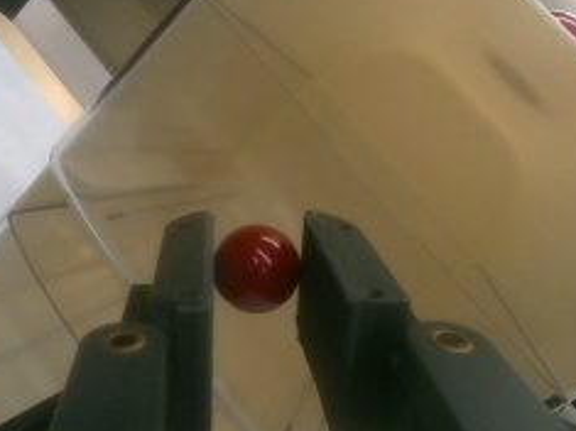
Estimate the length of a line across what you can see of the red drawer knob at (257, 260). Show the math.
Actual size ~ 1.4 cm
Endpoints: (257, 226), (257, 312)
Apparent size = 312 - 226 = 86 px
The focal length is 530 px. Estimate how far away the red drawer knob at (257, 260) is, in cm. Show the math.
Distance = focal length * actual size / apparent size = 530 * 1.4 / 86 = 8.6 cm
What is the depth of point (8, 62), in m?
0.420
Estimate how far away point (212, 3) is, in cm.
12.7
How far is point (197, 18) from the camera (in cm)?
12.8
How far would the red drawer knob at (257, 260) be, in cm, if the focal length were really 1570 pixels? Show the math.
Distance = focal length * actual size / apparent size = 1570 * 1.4 / 86 = 25.6 cm
